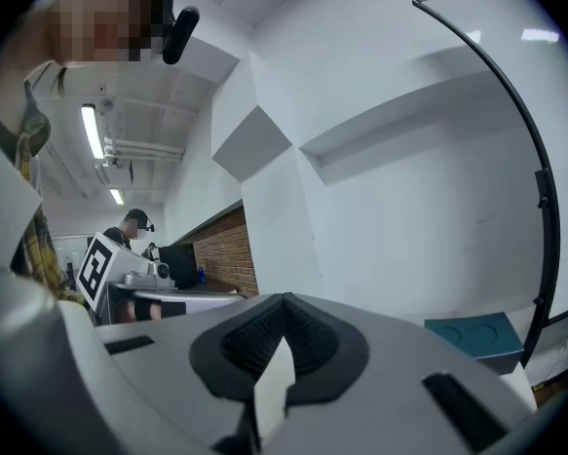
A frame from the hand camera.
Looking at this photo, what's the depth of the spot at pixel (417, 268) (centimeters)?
Somewhere near 42.3cm.
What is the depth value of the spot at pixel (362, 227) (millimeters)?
Roughly 552mm.
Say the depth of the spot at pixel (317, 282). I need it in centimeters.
Around 50.3cm.
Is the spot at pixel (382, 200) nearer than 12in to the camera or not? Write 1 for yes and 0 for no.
0
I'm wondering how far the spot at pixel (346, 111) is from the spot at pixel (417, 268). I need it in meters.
It's about 0.609m.
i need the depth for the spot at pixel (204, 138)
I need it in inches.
Its depth is about 52.8in.
